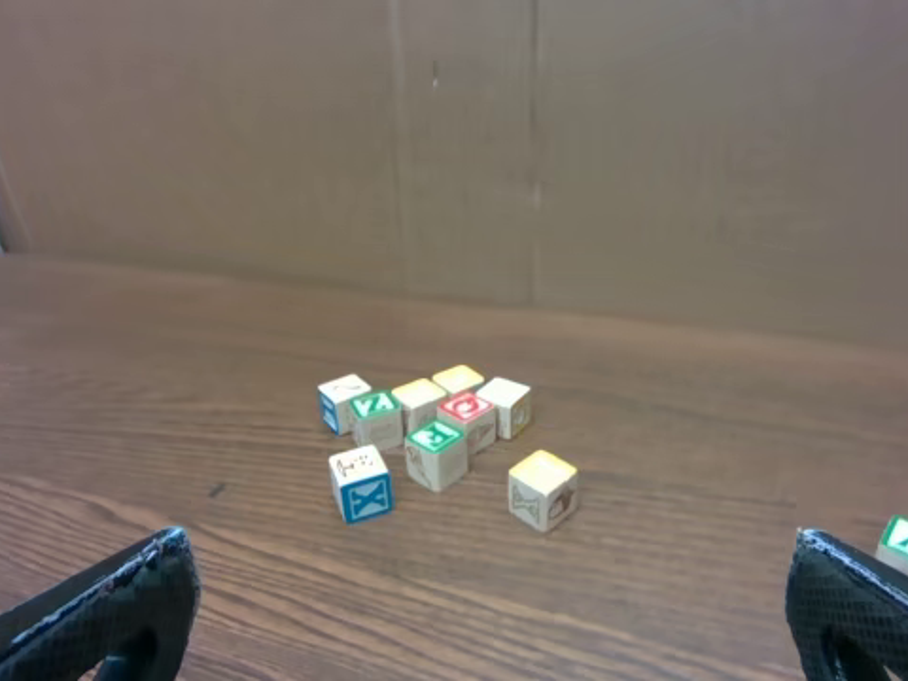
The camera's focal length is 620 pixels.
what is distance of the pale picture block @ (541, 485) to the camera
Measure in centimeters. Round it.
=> 35 cm
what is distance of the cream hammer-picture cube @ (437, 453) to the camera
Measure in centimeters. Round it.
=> 38 cm
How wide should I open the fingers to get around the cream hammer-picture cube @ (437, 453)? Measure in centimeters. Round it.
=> 4 cm
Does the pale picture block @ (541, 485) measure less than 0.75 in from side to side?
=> no
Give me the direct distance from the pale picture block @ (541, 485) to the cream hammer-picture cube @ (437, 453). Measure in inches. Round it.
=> 3 in
